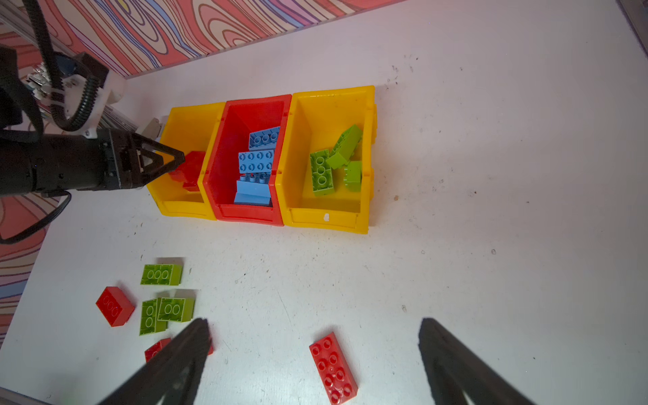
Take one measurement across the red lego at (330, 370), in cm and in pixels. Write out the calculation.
Physical size: about 3.5 cm
Opposite edges: (320, 375), (346, 363)
Size in pixels = sqrt((346 - 320)^2 + (375 - 363)^2) = 29 px
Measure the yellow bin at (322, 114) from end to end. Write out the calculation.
Physical size: about 18.2 cm
Opposite edges: (322, 228), (329, 90)
Size in pixels = sqrt((329 - 322)^2 + (228 - 90)^2) = 138 px
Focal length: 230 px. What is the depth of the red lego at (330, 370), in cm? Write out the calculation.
Depth = focal length * physical size / size in pixels = 230 * 3.5 / 29 = 27.8 cm
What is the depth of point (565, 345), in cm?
23.2
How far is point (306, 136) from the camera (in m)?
0.37
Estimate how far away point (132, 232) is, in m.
0.46
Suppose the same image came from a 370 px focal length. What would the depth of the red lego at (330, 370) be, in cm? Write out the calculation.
Depth = focal length * physical size / size in pixels = 370 * 3.5 / 29 = 44.7 cm
